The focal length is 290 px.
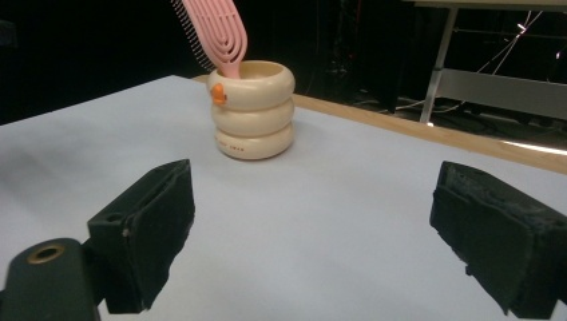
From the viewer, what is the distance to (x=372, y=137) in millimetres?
402

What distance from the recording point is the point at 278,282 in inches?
8.44

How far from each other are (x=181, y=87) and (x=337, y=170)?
1.324 ft

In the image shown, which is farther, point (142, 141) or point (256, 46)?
point (256, 46)

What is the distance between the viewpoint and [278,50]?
1.597 meters

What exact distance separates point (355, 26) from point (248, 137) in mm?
1870

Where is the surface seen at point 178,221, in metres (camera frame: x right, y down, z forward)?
(-0.029, 0.017, 0.082)

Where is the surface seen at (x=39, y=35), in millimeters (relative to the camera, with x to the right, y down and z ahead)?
(-584, -299, 693)

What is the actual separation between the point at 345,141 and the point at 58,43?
2.530 ft

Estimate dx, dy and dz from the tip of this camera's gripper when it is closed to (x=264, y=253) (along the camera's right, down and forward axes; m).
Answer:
(-0.024, 0.069, 0.125)

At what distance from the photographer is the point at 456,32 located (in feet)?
4.987

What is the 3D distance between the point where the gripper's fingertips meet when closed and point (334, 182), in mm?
211

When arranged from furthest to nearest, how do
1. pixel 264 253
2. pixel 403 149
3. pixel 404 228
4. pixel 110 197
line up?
pixel 403 149 → pixel 110 197 → pixel 404 228 → pixel 264 253

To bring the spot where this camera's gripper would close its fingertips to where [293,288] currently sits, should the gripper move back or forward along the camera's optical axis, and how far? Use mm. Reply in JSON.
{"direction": "forward", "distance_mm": 98}

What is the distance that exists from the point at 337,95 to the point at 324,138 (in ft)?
5.389

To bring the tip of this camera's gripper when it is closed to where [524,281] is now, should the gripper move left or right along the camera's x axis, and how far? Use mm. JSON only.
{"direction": "right", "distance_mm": 44}

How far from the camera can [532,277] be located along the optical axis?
62 millimetres

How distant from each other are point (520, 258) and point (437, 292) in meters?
0.170

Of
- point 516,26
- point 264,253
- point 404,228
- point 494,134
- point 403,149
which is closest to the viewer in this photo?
point 264,253

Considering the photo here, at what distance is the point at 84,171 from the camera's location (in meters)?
0.339

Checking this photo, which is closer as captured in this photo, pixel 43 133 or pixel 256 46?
pixel 43 133

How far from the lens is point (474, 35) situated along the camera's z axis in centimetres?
151.7

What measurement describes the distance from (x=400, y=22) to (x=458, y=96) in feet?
1.644

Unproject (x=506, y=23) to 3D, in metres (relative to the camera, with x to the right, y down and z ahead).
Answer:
(1.100, -0.675, 1.423)

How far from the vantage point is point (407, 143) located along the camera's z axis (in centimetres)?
38.7

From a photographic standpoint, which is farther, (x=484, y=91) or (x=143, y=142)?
(x=484, y=91)

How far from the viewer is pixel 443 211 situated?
8.9 cm
